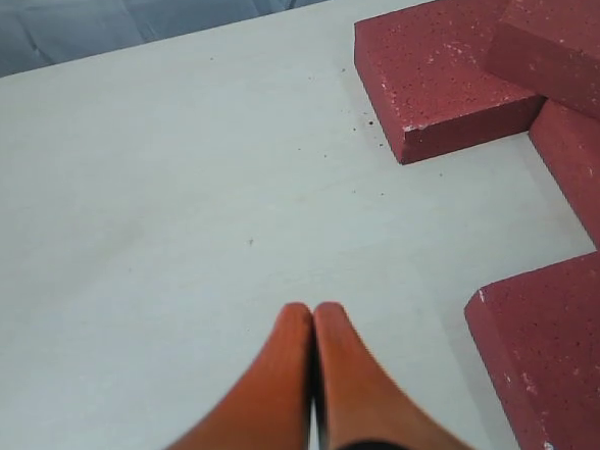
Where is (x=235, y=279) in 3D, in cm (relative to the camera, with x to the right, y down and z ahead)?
(-4.9, 4.1, 38.1)

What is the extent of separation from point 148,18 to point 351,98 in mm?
234

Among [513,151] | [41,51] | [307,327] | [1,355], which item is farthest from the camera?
[41,51]

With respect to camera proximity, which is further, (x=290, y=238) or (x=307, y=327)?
(x=290, y=238)

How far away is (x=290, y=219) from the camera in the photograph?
398mm

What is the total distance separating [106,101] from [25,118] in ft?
0.245

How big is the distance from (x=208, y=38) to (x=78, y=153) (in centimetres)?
16.5

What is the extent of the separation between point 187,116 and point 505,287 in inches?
11.75

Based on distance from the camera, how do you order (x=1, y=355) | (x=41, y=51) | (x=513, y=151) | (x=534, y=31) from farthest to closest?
(x=41, y=51), (x=513, y=151), (x=1, y=355), (x=534, y=31)

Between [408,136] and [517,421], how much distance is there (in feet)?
0.663

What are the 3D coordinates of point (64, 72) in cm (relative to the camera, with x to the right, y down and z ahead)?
(-22.4, -14.5, 48.2)

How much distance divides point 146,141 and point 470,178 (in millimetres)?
276

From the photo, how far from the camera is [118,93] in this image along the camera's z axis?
18.36 inches

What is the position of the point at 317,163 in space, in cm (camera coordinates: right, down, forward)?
(1.5, -5.1, 41.7)

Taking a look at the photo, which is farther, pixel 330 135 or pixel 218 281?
pixel 330 135

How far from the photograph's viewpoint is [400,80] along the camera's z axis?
38.5 centimetres

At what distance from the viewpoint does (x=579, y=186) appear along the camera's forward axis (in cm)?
36.3

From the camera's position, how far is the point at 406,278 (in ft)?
1.214

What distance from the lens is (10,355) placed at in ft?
1.216

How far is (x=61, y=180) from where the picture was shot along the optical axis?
431 millimetres

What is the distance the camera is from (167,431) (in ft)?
1.117

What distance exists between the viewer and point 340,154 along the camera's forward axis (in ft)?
1.374

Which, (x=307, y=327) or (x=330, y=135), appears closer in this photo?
(x=307, y=327)
